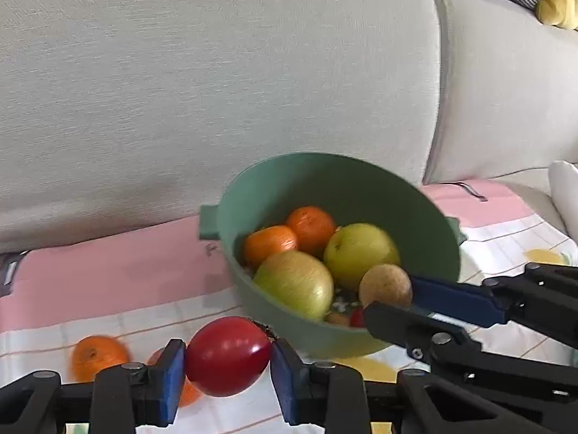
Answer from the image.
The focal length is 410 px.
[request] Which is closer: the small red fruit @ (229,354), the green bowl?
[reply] small red fruit
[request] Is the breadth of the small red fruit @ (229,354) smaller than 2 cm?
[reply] no
